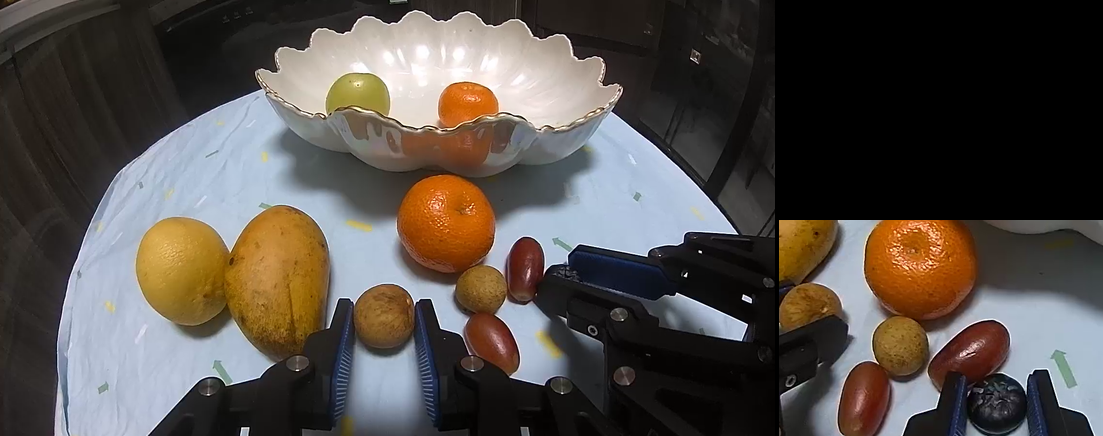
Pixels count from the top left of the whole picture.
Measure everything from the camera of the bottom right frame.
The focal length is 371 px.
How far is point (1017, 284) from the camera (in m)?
0.16
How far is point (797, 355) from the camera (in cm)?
11.3
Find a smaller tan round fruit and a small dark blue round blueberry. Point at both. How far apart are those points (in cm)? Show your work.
Smaller tan round fruit: pixel (901, 345), depth ~ 12.8 cm
Small dark blue round blueberry: pixel (996, 405), depth ~ 11.9 cm
Gap in the image plane ~ 3.8 cm
Depth gap = 12.8 - 11.9 = 0.9 cm
Straight-line distance = sqrt(gap in the image plane**2 + depth gap**2) = sqrt(3.8**2 + 0.9**2) = 3.9 cm
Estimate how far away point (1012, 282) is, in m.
0.16
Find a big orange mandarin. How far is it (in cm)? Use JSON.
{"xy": [921, 260], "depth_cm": 13.5}
